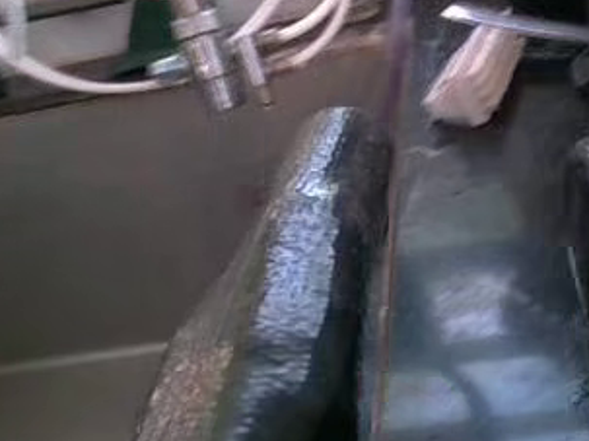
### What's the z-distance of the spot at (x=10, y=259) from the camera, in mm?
627 mm

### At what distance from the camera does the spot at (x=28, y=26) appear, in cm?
56.1 cm

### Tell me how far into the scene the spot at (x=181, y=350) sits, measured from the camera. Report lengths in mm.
63 mm

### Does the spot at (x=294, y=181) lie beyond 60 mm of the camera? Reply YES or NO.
YES

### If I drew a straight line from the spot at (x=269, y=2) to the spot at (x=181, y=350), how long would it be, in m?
0.480 m

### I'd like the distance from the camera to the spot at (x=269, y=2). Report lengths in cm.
51.6 cm

